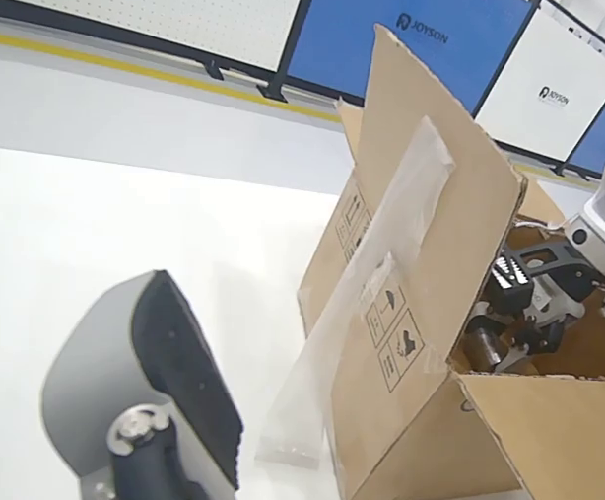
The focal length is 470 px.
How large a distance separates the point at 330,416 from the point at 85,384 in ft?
0.985

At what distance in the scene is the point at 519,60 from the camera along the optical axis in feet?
10.458

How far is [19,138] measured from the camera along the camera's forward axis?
5.485 ft

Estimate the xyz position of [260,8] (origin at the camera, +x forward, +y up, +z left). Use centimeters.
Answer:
(248.7, 119.0, 20.0)

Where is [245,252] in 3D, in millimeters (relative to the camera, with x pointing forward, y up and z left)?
(544, -4, 60)

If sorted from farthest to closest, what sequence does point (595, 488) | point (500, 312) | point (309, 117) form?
point (309, 117), point (500, 312), point (595, 488)

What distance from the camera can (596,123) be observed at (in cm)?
374.2

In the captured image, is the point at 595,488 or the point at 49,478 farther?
the point at 49,478

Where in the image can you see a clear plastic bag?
[369, 254]

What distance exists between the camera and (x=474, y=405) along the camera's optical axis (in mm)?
223

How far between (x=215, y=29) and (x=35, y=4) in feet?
2.354

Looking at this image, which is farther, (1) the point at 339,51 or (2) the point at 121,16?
(1) the point at 339,51

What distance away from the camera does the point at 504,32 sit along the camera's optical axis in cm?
298.9

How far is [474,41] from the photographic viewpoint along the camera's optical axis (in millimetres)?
2976

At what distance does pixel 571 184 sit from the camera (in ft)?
12.428

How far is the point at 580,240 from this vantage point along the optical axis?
15.32 inches

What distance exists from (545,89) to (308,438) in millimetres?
3833

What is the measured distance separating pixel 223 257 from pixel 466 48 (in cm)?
303.0
